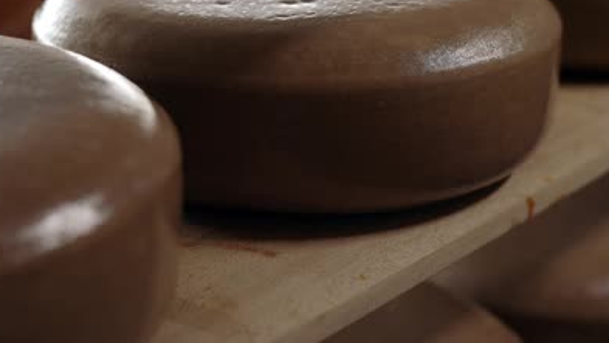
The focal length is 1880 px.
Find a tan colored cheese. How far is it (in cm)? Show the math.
Position in the image: (323, 62)
Endpoints: (34, 25), (546, 95)
Size in the image = sqrt((546 - 34)**2 + (95 - 25)**2) = 517 px
True size ~ 34.5 cm
Distance from the camera = focal length * true size / size in the image = 1880 * 34.5 / 517 = 125.5 cm
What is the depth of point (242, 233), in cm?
128.6
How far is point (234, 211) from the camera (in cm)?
131.2
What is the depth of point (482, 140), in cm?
127.9
